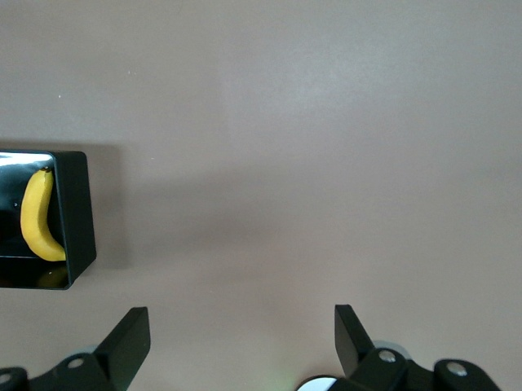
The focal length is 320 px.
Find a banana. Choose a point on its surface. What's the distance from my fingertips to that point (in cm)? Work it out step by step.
Where the fingertips would meet: pixel (242, 311), depth: about 16.4 cm
Banana: pixel (37, 235), depth: about 56.4 cm
Ahead = object depth - fingertip depth = 56.4 - 16.4 = 40.0 cm
Right of the fingertips: about -39.7 cm
Down from the fingertips: about 1.1 cm
Straight-line distance = sqrt(ahead^2 + right^2 + down^2) = sqrt(40.0^2 + (-39.7)^2 + 1.1^2) = 56.4 cm
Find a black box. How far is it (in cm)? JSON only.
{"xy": [69, 215], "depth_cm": 53.1}
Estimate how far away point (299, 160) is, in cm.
57.9
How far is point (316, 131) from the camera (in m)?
0.57
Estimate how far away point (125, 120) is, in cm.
57.3
